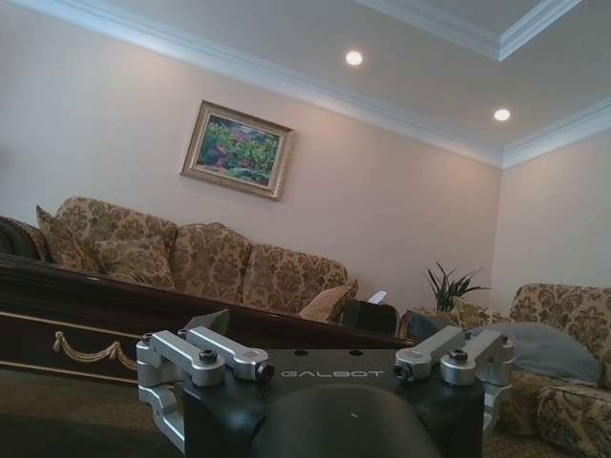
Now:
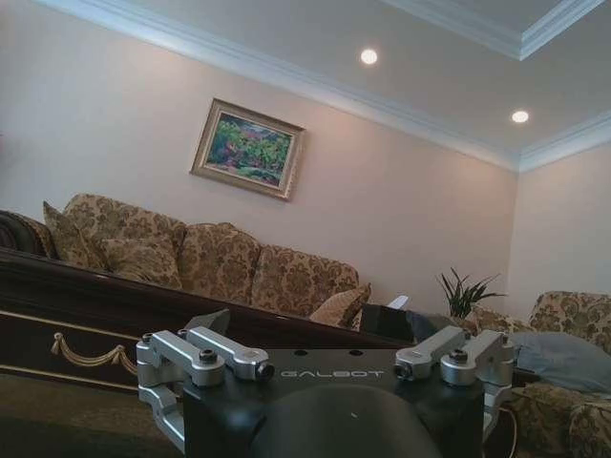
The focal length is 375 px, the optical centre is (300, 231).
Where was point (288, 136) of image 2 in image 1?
[277, 137]
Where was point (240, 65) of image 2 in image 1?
[227, 67]
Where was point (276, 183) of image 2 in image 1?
[265, 183]
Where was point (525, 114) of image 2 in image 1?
[507, 113]
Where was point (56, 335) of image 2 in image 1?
[57, 334]
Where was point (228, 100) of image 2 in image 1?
[217, 102]
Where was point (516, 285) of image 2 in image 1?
[500, 279]
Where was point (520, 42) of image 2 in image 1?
[499, 44]
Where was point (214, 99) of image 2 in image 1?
[203, 101]
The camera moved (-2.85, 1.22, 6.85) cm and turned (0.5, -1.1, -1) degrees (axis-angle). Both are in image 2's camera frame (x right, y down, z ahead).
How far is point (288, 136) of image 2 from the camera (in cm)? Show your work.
Match in image 1: (277, 137)
Lens distortion: small
With the camera's turn undone = (277, 137) rotated by (-0.5, 1.1, 1) degrees = (286, 140)
Disparity in y = 140 - 136 = 4 px, too small to triangulate
Estimated depth ~ 308.5 cm
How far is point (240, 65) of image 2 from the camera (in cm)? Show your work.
Match in image 1: (227, 67)
Lens distortion: small
With the camera's turn undone = (227, 67) rotated by (-0.5, 1.1, 1) degrees = (238, 70)
Disparity in y = 70 - 65 = 5 px, too small to triangulate
Estimated depth ~ 307.8 cm
